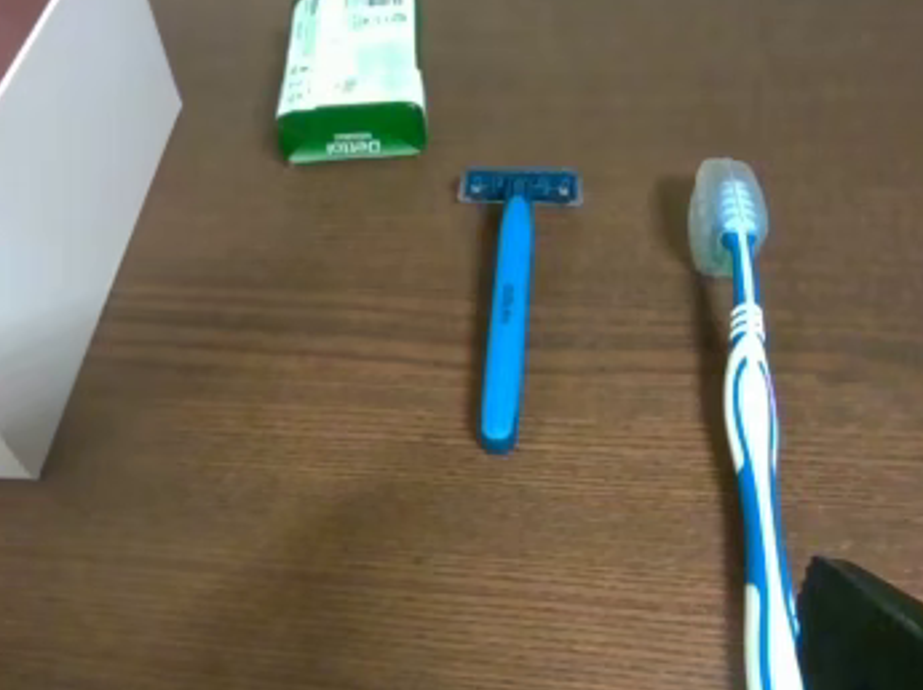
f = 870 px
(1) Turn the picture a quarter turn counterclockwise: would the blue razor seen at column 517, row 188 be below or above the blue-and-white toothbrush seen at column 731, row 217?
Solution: below
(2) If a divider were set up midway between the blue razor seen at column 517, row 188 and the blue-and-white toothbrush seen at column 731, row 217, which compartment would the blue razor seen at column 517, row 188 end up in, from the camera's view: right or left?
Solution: left
